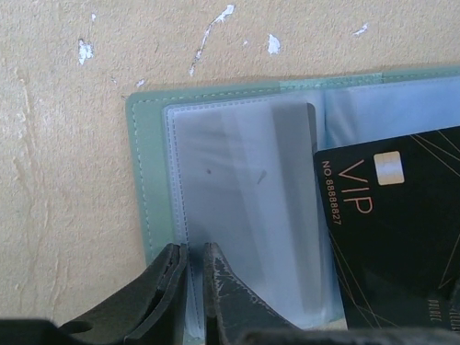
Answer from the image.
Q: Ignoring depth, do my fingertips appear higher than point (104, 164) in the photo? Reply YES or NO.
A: NO
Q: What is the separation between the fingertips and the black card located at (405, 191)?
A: 7.7 centimeters
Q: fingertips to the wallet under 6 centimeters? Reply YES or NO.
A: YES
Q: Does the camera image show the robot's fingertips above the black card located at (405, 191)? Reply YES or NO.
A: NO
